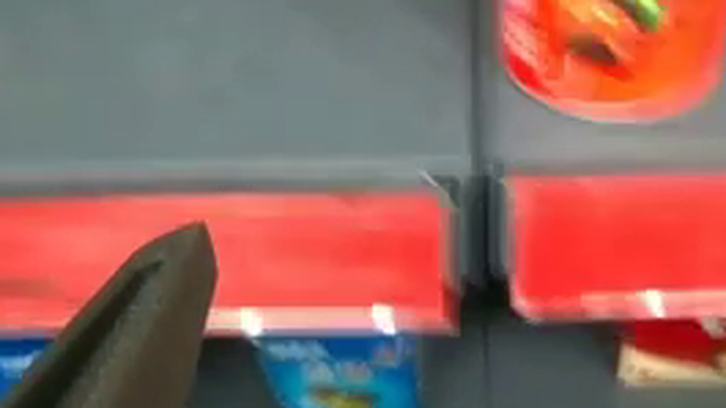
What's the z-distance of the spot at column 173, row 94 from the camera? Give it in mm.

Around 295 mm.

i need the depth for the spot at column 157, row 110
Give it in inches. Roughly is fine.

About 11 in from the camera.

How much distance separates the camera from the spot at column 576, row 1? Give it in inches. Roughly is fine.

Roughly 9 in.

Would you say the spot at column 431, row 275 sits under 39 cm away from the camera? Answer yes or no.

Yes.

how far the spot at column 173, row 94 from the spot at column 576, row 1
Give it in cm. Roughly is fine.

Around 13 cm, point to point.

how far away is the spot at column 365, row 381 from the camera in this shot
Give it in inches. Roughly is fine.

The spot at column 365, row 381 sits about 23 in away.

